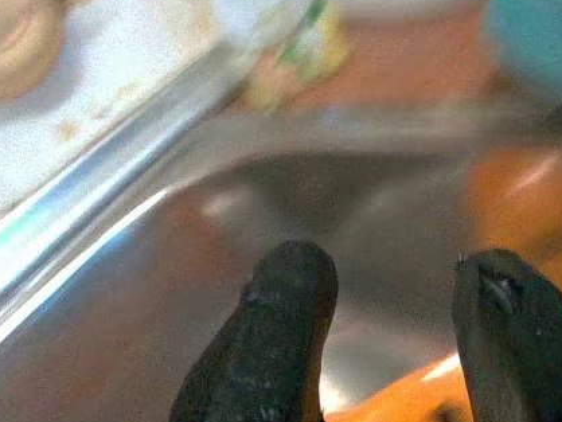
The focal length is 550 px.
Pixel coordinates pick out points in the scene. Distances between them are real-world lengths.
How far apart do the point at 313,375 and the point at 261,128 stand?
0.914 feet

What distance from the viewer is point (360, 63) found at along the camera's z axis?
1.144 ft

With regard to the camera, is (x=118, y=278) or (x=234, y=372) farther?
(x=118, y=278)

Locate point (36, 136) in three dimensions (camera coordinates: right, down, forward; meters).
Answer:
(-0.165, -0.050, 0.390)

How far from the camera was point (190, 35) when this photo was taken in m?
0.444

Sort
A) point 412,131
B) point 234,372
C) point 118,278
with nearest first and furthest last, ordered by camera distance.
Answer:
point 234,372 → point 412,131 → point 118,278

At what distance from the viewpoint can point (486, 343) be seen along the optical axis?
0.252ft

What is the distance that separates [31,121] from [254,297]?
0.357 meters

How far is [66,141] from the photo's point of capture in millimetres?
402

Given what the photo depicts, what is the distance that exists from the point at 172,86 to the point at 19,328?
0.205 m

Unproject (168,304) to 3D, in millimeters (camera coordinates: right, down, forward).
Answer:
(-69, 58, 343)

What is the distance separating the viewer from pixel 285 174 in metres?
0.316

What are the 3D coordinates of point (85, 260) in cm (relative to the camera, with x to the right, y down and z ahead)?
(-11.1, 2.8, 32.3)

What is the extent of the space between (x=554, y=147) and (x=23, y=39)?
12.73 inches

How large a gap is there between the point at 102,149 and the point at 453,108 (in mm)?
253

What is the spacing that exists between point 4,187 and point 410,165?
0.276 m

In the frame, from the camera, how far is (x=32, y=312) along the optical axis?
31.2cm

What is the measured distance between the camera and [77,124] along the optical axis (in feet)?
1.326

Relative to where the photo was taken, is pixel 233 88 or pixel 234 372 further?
pixel 233 88

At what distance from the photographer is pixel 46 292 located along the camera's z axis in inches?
12.45

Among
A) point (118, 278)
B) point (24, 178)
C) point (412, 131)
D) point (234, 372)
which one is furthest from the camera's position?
point (24, 178)

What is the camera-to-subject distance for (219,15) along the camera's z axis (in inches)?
13.35

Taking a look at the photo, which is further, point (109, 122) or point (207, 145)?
point (109, 122)
